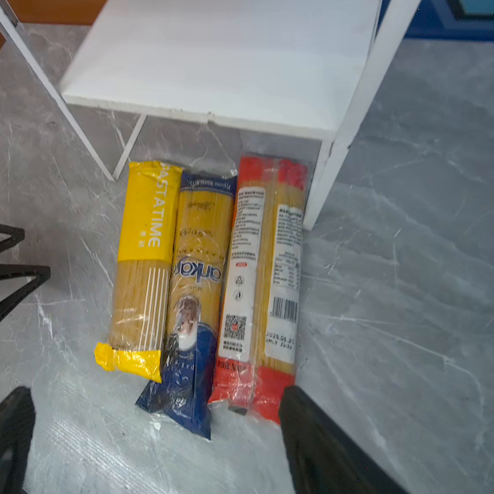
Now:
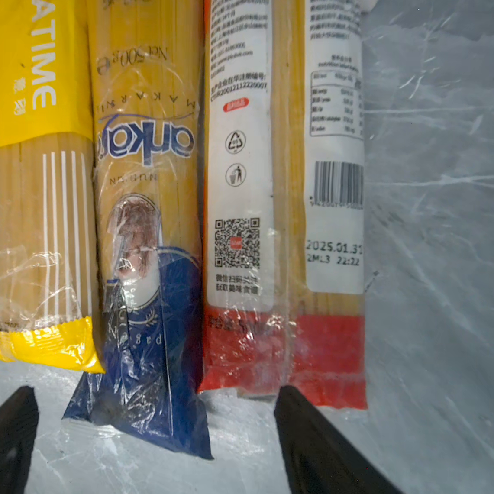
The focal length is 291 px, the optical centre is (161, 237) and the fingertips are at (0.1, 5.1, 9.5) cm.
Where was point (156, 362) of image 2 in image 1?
[190, 378]
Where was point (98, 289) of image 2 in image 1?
[163, 338]
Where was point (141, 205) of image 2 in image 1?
[192, 300]
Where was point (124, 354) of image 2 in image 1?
[175, 371]
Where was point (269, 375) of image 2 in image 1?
[243, 395]
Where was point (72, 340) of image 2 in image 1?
[149, 361]
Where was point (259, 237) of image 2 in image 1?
[245, 325]
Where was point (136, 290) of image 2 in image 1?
[184, 340]
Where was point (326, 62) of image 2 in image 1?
[282, 254]
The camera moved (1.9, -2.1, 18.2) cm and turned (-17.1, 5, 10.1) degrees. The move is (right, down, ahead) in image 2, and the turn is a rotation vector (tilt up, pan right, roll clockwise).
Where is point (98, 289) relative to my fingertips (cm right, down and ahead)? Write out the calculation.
Match in image 1: (163, 338)
Lens distortion: small
With the camera's turn undone = (163, 338) rotated by (17.1, -5, -10.1) degrees = (147, 248)
Parallax in x = 147 - 98 = 49 px
Pixels from centre = 147 - 161 = -14 px
Depth = (focal length * move right - pixels from centre * move ahead) / parallax = (291 * 1.9 - (-14) * 18.2) / 49 = (552.9 - (-254.8)) / 49 = 807.7 / 49 = 16.5 cm
Right of the camera: about -3.6 cm
Down from the camera: about 2.8 cm
From the fingertips = (right, down, depth) - fingertips = (-3.6, 2.8, 16.5) - (0.1, 5.1, 9.5) = (-3.7, -2.3, 7.0) cm
Between the fingers? no
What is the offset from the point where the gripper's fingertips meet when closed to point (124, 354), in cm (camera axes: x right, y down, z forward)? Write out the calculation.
Match in image 1: (175, 371)
Lens distortion: small, but non-square pixels can throw off triangulation
Estimated depth: about 14.9 cm
Right of the camera: about -1.9 cm
Down from the camera: about 5.6 cm
From the fingertips = (right, down, depth) - fingertips = (-1.9, 5.6, 14.9) - (0.1, 5.1, 9.5) = (-2.0, 0.5, 5.4) cm
Between the fingers? no
